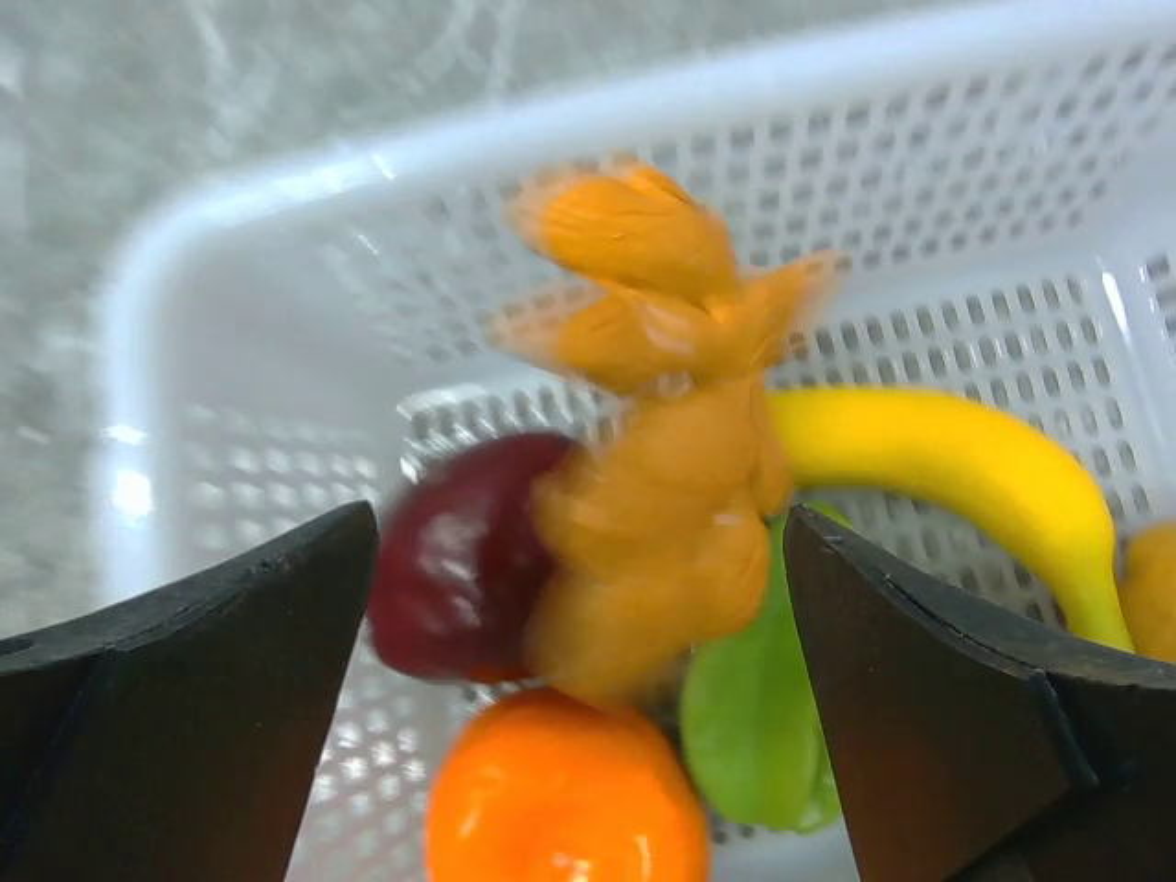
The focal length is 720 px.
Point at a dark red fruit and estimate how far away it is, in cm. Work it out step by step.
Location: (460, 570)
Endpoints: (440, 680), (490, 439)
Size in the image = sqrt((490 - 440)^2 + (680 - 439)^2) = 246 px
True size: about 7.1 cm
Distance = focal length * true size / size in the image = 720 * 7.1 / 246 = 20.8 cm
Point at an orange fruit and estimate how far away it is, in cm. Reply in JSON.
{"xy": [561, 809], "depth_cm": 19.2}
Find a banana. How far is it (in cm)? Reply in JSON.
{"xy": [938, 469], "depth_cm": 22.8}
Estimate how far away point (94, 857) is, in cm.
7.4
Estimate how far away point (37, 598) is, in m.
0.273
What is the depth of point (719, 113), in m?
0.177
